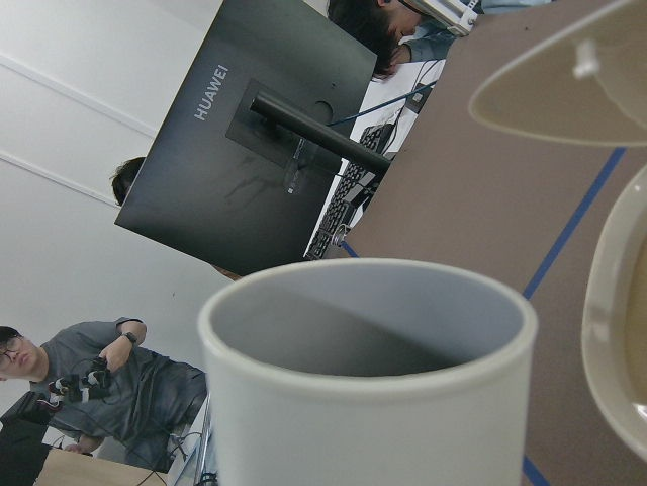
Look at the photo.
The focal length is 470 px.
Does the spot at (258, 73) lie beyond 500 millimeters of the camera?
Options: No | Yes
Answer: Yes
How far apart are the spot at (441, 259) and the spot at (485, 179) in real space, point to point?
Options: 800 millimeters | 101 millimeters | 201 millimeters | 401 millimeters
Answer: 101 millimeters
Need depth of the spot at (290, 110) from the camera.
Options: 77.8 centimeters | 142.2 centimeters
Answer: 77.8 centimeters
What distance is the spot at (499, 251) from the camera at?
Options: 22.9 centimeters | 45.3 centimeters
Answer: 45.3 centimeters
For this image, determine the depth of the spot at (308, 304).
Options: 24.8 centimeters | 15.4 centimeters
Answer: 15.4 centimeters
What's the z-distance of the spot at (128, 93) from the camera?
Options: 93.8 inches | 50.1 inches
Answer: 93.8 inches
